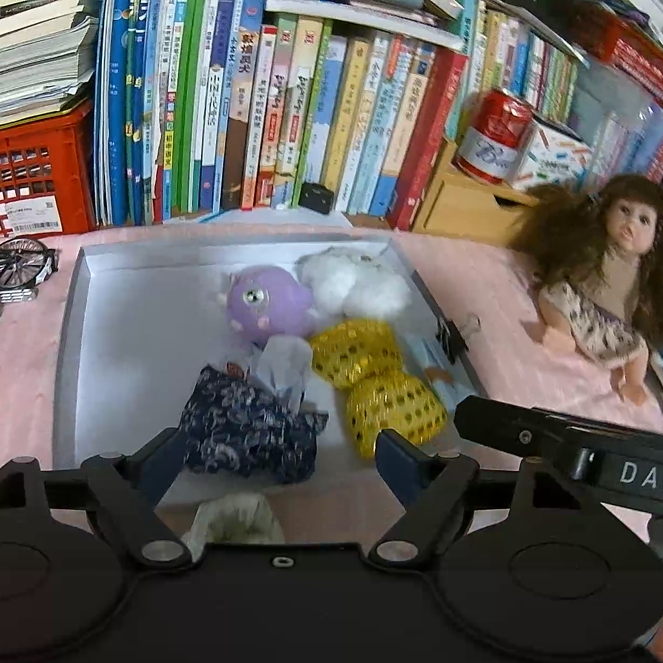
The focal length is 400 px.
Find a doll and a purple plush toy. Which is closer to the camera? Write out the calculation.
Doll: pixel (613, 270), depth ~ 34.2 cm
Purple plush toy: pixel (268, 301), depth ~ 30.2 cm
Comparison: 30.2 < 34.2
Closer: purple plush toy
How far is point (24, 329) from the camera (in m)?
0.285
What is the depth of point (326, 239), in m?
0.377
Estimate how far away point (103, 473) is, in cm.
8.4
